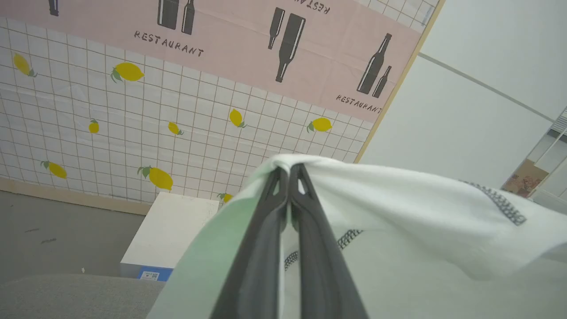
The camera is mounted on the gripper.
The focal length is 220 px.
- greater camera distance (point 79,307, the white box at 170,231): the white box at 170,231
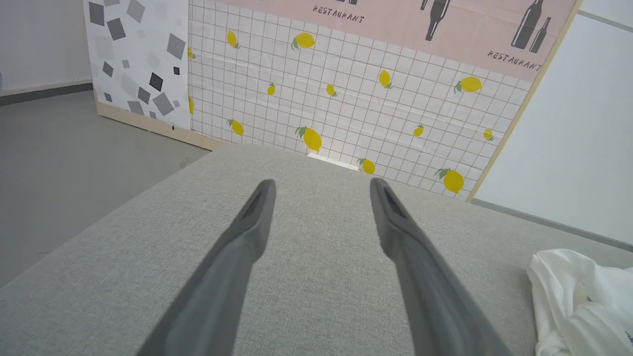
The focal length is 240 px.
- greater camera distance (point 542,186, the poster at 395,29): point 542,186
